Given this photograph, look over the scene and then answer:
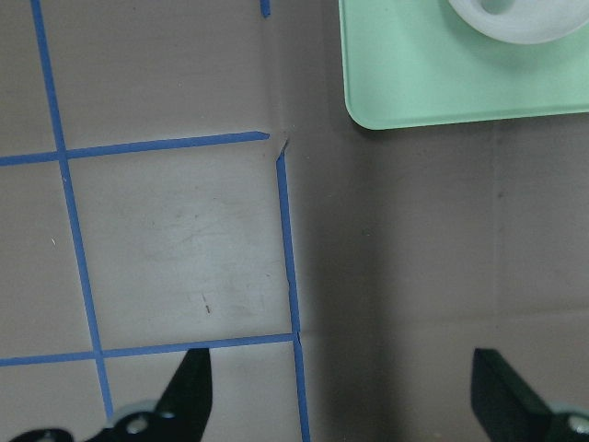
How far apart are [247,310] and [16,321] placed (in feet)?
0.912

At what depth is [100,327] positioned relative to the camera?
515mm

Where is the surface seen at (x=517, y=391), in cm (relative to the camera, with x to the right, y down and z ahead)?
(5.5, 4.4, 11.0)

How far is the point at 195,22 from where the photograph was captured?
456mm

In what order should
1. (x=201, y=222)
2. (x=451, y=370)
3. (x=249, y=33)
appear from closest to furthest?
(x=249, y=33)
(x=201, y=222)
(x=451, y=370)

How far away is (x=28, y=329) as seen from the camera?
515 millimetres

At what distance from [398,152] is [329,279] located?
167 mm

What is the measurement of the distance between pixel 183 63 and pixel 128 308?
0.289 meters

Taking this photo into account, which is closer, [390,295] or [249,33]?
[249,33]

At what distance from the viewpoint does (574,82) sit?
1.539ft

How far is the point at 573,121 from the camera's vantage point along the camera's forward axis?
47.8cm

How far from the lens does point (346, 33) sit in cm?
45.9

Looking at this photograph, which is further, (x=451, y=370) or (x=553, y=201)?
(x=451, y=370)

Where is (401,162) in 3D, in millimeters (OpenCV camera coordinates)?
(112, -65, 484)

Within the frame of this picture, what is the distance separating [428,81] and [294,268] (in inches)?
10.08

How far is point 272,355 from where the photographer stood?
52.3 cm

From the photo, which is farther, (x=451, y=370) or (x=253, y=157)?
(x=451, y=370)

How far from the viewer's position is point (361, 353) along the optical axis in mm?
523

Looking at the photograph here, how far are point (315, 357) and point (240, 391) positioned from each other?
10.2 cm

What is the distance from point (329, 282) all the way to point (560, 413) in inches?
16.11

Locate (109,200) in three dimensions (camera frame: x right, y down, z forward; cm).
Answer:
(-21.9, -2.3, 48.8)

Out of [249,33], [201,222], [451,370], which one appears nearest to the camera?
[249,33]

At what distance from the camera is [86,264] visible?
1.644 ft
